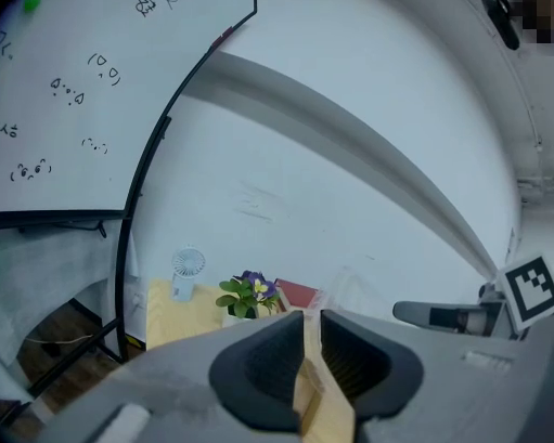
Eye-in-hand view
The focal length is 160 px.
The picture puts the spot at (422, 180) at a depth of 0.621 meters.
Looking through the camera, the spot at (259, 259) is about 0.691 meters away.
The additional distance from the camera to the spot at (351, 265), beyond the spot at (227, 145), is 0.101 meters.
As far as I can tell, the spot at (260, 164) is 0.658 meters from the camera.
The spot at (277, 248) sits 0.695 meters from the camera.
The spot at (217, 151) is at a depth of 0.637 meters.
